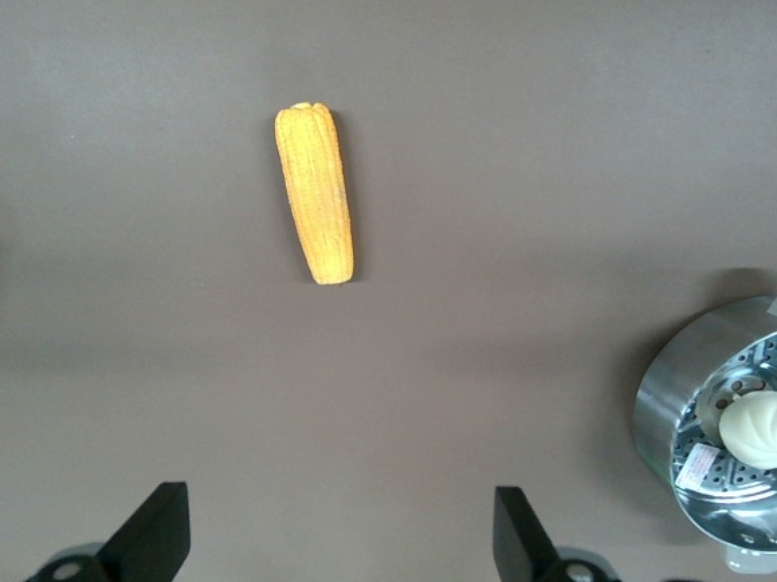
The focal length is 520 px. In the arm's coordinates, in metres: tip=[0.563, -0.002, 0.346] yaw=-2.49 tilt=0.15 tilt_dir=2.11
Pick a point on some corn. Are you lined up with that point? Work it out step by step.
Corn: at (316, 192)
Where the gripper would land: (371, 276)
Offset right in the picture ≈ -0.045 m
Offset up in the picture ≈ 0.082 m
Picture right, in the arm's axes = (cos(yaw), sin(yaw)) = (cos(-2.49), sin(-2.49)) = (-0.795, -0.606)
Picture up, in the arm's axes = (-sin(yaw), cos(yaw)) = (0.606, -0.795)
Move = offset right × picture right + offset up × picture up = -0.045 × (-0.795, -0.606) + 0.082 × (0.606, -0.795) = (0.085, -0.038) m
Goal = tip + move = (0.563, -0.002) + (0.085, -0.038) = (0.648, -0.040) m
Length of the move = √(0.085² + (-0.038)²) = 0.093 m
Lined up (within 0.02 m)? 0.093 ≥ 0.02, so no
